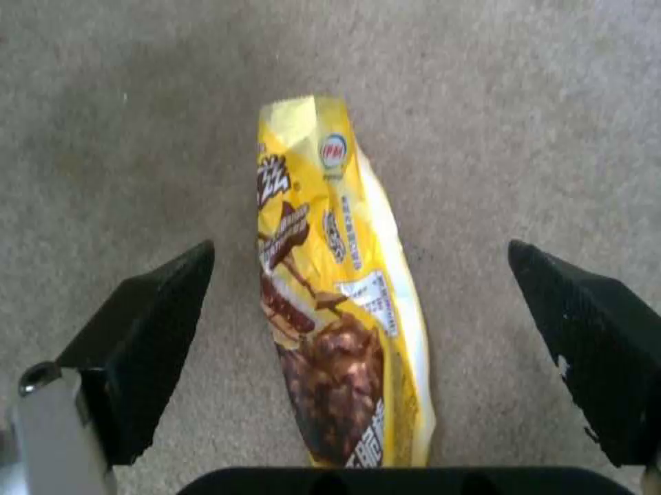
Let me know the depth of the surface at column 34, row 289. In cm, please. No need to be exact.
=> 20 centimeters, roughly.
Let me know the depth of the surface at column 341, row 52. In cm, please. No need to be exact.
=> 23 centimeters, roughly.
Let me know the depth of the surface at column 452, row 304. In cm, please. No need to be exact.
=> 19 centimeters, roughly.
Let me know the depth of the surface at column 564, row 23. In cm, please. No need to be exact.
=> 24 centimeters, roughly.
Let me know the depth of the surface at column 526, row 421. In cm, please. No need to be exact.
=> 16 centimeters, roughly.
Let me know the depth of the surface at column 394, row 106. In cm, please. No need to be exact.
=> 22 centimeters, roughly.
